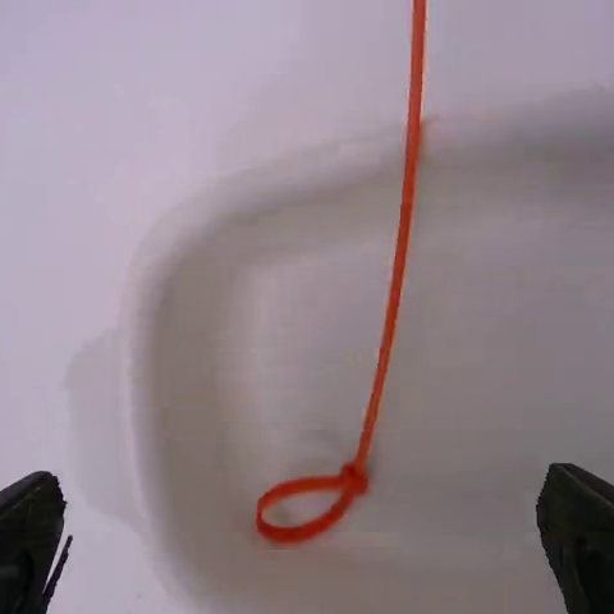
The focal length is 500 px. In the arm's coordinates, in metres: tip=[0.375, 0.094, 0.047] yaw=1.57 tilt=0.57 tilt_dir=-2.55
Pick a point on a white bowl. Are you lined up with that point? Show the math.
White bowl: at (528, 321)
Going straight down, the gripper lands at: (386, 416)
Error right in the picture ≈ 0.045 m
Error up in the picture ≈ 0.031 m
Picture right, in the arm's axes = (cos(yaw), sin(yaw)) = (cos(1.57), sin(1.57)) = (0.001, 1.000)
Picture up, in the arm's axes = (-sin(yaw), cos(yaw)) = (-1.000, 0.001)
Move = error right × picture right + error up × picture up = 0.045 × (0.001, 1.000) + 0.031 × (-1.000, 0.001) = (-0.031, 0.045) m
Goal = tip + move = (0.375, 0.094) + (-0.031, 0.045) = (0.344, 0.139) m
Length of the move = √((-0.031)² + 0.045²) = 0.055 m
Lined up (within 0.02 m)? 0.055 ≥ 0.02, so no
